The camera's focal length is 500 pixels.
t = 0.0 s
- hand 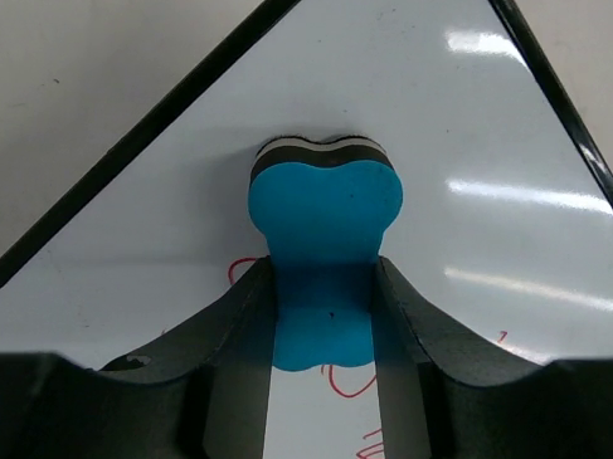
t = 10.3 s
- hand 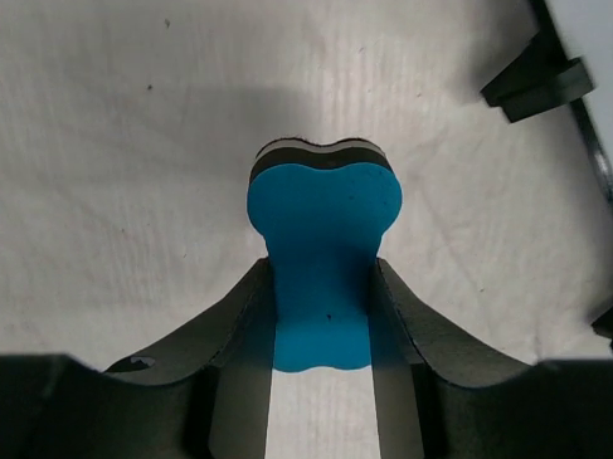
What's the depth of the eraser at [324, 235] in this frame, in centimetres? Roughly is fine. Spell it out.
thirteen centimetres

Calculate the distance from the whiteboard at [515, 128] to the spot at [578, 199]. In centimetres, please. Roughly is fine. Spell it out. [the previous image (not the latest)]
four centimetres

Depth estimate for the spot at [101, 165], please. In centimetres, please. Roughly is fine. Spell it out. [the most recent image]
nineteen centimetres

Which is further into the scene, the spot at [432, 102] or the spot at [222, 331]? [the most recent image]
the spot at [432, 102]

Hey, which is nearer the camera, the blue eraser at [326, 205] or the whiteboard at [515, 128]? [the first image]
the blue eraser

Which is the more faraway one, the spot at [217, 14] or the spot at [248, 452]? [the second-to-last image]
the spot at [217, 14]

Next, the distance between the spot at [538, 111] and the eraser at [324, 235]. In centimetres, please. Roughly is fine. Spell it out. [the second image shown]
ten centimetres

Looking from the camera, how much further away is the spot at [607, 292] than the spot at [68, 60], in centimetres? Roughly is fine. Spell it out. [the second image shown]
eight centimetres

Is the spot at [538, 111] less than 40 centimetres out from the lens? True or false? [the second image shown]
true

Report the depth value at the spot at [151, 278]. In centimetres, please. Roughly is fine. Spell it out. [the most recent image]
twenty-one centimetres

